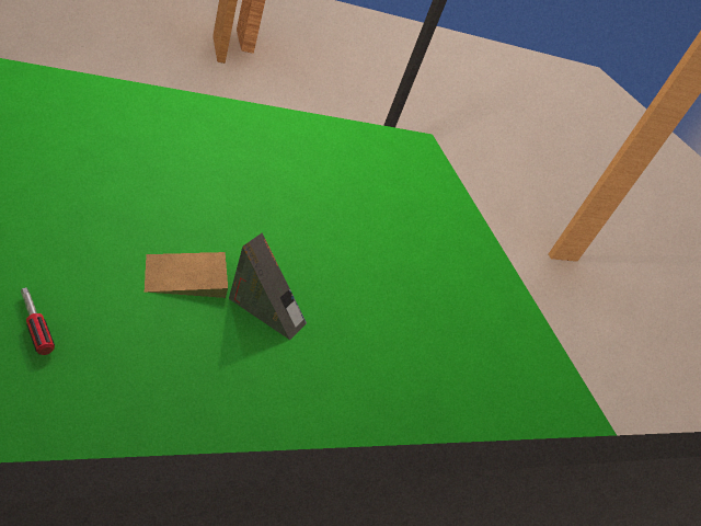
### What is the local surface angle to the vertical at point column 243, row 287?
~0°

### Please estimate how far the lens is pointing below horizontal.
~38°

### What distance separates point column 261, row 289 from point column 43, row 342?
~0.284m

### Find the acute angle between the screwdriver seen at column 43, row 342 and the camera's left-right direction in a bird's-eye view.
~56°

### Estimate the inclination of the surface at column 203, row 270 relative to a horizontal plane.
~10°

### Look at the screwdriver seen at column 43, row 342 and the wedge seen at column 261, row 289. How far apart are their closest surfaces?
~0.248m

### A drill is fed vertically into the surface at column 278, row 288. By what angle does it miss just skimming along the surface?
~47°

